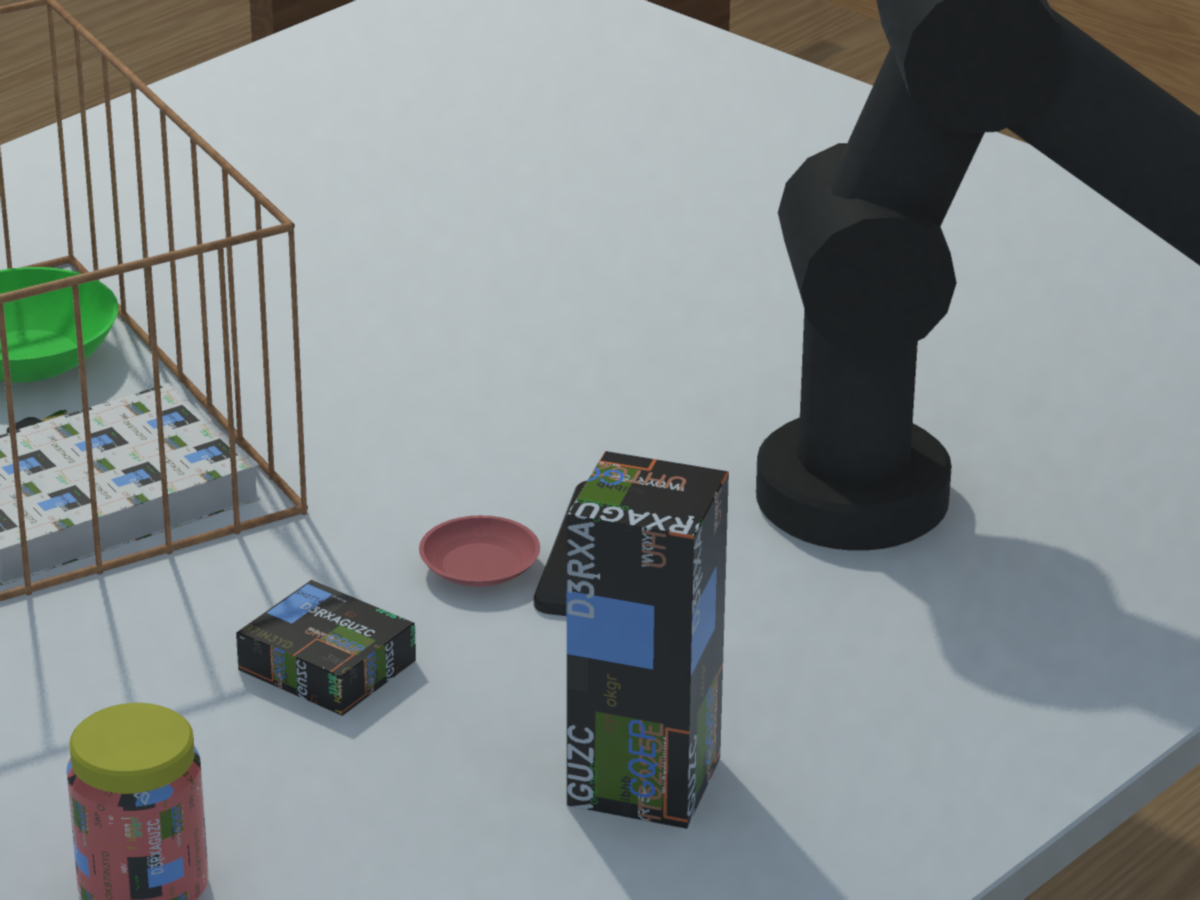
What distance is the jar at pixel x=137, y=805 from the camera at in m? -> 1.79
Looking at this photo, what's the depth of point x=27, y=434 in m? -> 2.23
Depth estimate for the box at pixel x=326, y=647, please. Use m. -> 2.02
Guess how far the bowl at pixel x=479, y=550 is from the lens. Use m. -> 2.15
